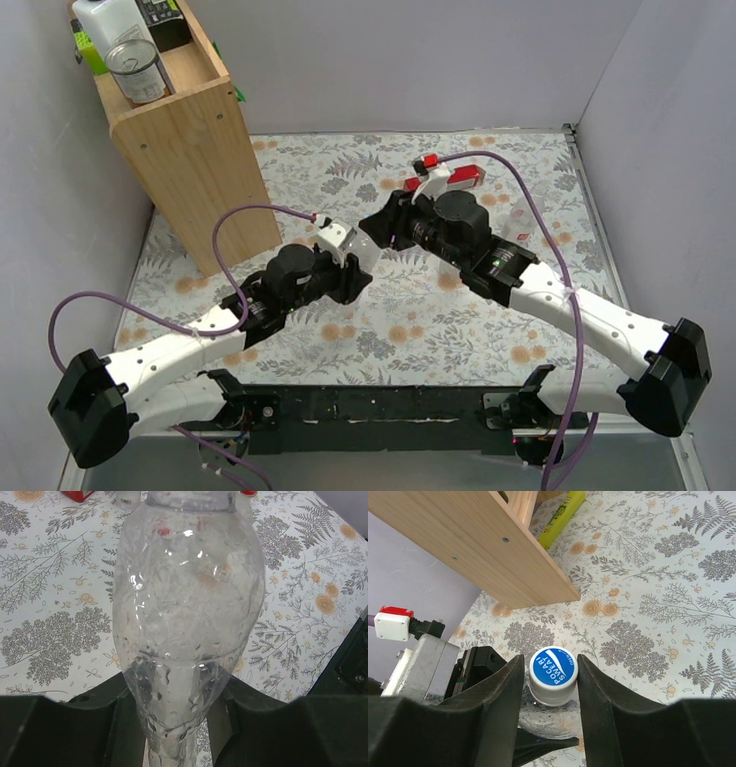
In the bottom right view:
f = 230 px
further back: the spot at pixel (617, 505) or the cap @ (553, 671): The spot at pixel (617, 505).
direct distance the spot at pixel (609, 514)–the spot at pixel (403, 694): 22.7 in.
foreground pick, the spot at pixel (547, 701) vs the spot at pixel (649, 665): The spot at pixel (547, 701).
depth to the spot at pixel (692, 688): 13.0 in.
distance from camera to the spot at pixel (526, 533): 13.3 in.
